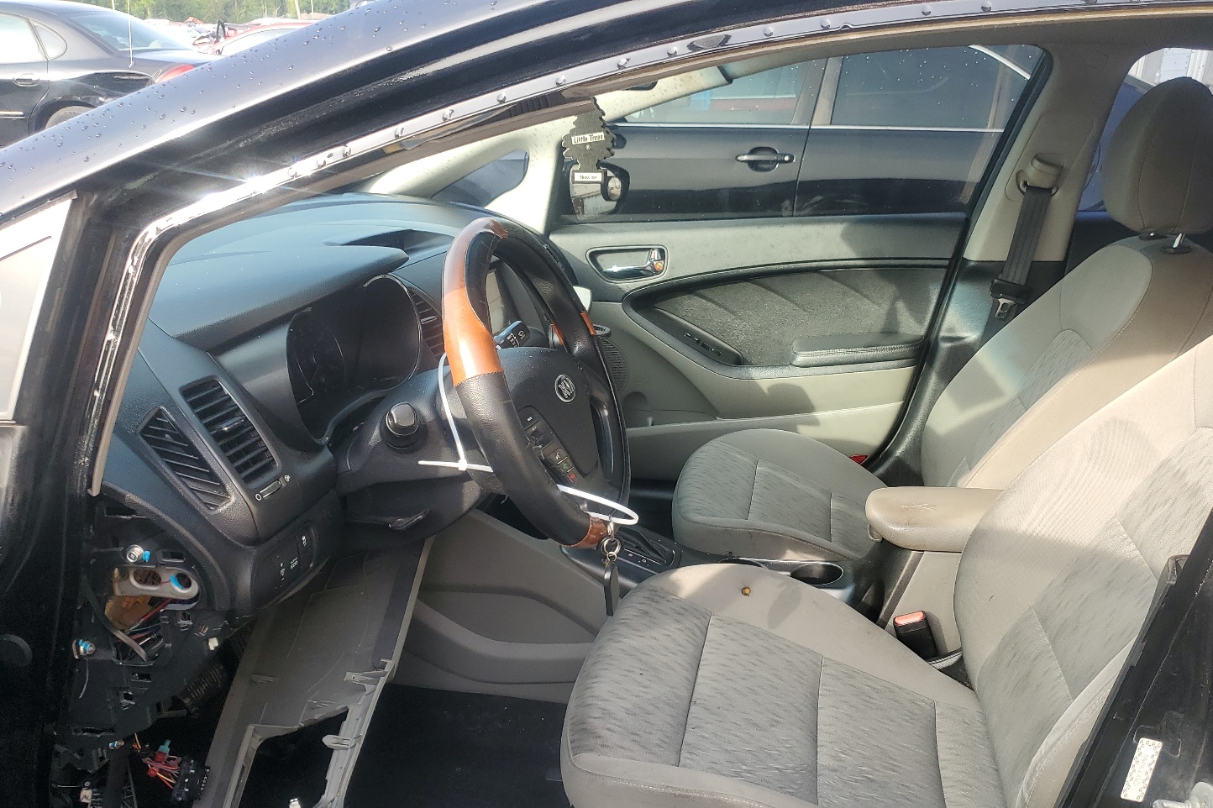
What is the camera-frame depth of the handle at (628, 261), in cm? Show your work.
Opposite edges: (590, 261), (665, 257)
Actual size across the line of sight ≈ 15.8 cm
Apparent size = √((665 − 590)² + (261 − 257)²) = 75 px
Focal length ≈ 1010 px
Depth = focal length × actual size ÷ apparent size = 1010 × 15.8 ÷ 75 = 212.8 cm
